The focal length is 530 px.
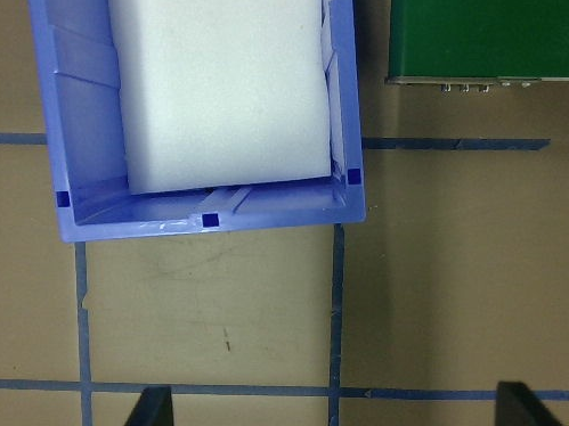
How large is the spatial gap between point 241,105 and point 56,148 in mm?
150

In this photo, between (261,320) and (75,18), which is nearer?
(75,18)

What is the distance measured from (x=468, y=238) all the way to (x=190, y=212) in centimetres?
26.2

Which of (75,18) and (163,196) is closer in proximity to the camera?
(75,18)

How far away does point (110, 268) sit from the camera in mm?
501

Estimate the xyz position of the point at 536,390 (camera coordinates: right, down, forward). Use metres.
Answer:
(0.241, 0.169, 0.502)

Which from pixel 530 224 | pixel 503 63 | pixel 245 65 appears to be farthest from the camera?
pixel 530 224

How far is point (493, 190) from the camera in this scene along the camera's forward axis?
1.550ft

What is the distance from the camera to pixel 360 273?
19.32 inches

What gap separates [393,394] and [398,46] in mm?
323

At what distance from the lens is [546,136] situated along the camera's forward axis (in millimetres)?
462

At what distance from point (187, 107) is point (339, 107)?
0.470 feet

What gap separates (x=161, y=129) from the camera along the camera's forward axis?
43.8 cm

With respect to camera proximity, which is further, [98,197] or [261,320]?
[261,320]

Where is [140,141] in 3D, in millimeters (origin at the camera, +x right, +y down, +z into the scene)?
(-120, -59, 441)

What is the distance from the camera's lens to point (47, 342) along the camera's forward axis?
20.35 inches

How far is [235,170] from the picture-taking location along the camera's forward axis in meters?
0.441

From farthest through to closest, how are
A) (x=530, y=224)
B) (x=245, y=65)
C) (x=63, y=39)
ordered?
(x=530, y=224)
(x=245, y=65)
(x=63, y=39)

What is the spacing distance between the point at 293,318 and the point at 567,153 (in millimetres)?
289

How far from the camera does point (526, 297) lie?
0.488 meters

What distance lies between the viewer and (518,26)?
0.383m

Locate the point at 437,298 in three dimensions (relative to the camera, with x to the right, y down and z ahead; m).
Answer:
(0.143, 0.080, 0.492)

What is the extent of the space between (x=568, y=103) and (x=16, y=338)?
21.95 inches
